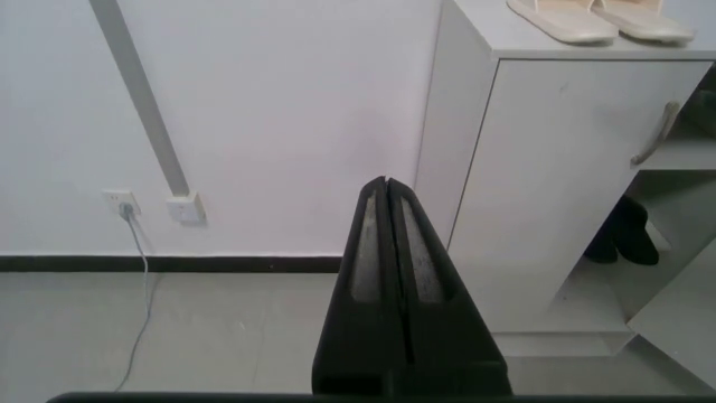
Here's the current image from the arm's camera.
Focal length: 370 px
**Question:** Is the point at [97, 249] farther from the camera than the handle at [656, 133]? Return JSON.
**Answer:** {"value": true}

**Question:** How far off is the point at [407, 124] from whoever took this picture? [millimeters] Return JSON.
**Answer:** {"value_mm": 820}

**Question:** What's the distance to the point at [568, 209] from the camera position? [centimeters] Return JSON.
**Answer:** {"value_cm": 61}

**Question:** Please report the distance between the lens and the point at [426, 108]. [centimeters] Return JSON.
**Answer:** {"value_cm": 78}

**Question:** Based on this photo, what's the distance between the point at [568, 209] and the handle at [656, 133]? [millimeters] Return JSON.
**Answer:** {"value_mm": 163}

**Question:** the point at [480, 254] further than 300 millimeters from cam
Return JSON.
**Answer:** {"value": true}

